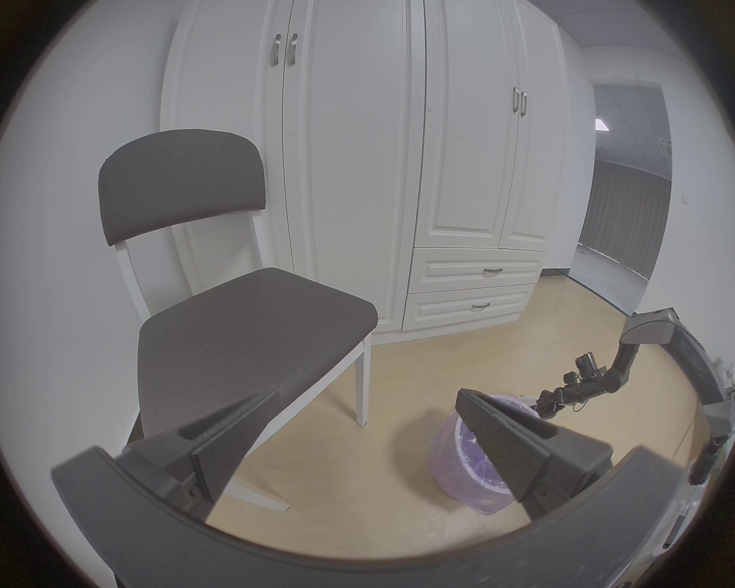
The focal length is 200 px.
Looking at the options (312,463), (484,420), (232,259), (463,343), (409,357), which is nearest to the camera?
(484,420)

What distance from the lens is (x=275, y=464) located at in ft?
1.385

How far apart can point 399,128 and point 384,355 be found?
2.687ft

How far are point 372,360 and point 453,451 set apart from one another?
0.526 m

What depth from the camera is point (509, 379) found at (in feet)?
2.229

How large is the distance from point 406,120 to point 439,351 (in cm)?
87.7

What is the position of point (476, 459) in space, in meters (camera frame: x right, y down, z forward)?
(0.259, 0.391, 0.346)

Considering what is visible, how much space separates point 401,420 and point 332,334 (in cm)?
47.8

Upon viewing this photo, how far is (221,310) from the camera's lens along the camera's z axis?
1.055ft

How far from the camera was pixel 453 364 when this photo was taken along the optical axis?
77.4cm

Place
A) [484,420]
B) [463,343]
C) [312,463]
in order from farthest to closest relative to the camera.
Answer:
[463,343] → [312,463] → [484,420]

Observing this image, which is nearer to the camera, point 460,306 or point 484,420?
point 484,420

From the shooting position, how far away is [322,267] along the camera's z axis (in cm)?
63.3

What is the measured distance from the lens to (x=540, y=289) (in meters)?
1.415

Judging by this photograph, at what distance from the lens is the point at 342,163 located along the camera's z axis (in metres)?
0.487

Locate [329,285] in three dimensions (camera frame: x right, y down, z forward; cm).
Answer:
(-12.9, -3.2, 67.1)

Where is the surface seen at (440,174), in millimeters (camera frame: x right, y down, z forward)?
(232, -380, 549)

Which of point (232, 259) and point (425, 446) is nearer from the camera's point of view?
point (425, 446)

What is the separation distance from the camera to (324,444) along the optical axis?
0.493 meters

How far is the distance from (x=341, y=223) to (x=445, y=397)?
0.690 meters

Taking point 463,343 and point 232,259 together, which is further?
point 463,343

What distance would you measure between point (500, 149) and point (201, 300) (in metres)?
0.998

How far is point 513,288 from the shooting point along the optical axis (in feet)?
2.850
